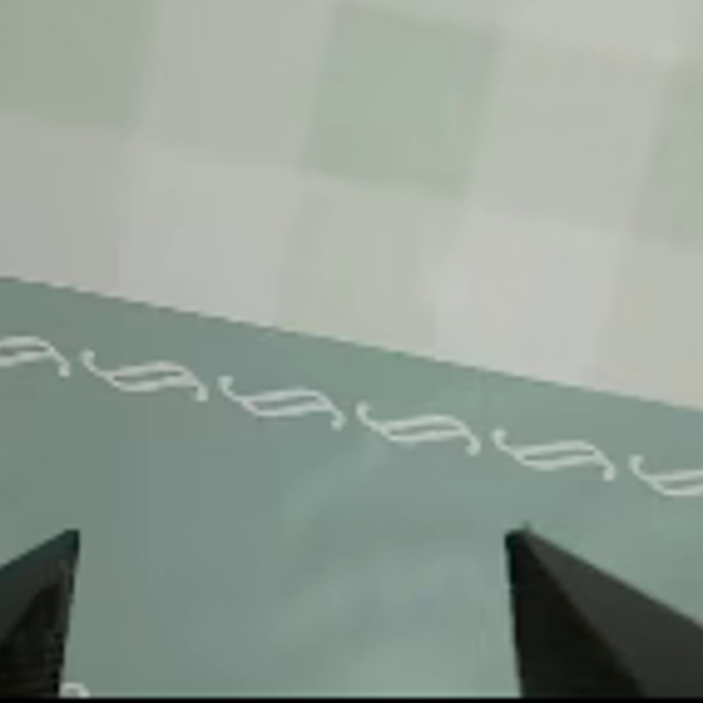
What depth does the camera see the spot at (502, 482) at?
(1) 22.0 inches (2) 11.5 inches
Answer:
(2) 11.5 inches
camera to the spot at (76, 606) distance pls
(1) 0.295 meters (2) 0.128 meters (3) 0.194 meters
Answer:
(1) 0.295 meters
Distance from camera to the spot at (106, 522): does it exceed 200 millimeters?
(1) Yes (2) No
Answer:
(1) Yes
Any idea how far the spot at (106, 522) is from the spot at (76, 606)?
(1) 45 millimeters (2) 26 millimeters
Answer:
(2) 26 millimeters
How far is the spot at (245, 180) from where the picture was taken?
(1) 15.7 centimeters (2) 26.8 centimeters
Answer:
(2) 26.8 centimeters
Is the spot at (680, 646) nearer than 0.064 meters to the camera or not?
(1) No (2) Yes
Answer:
(1) No
